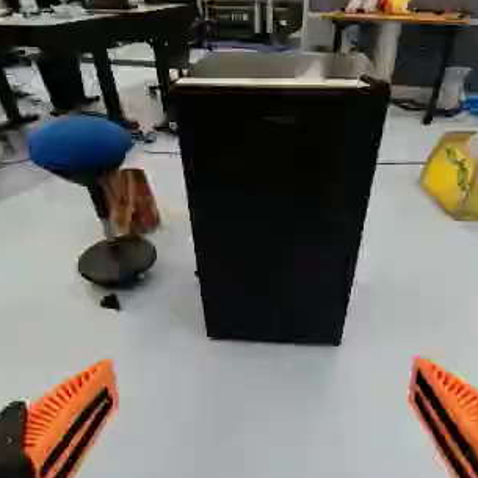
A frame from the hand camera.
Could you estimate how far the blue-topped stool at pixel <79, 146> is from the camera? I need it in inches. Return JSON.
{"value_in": 43.4}
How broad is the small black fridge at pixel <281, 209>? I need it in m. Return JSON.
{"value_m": 0.443}
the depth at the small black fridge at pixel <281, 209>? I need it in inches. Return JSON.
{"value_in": 36.6}
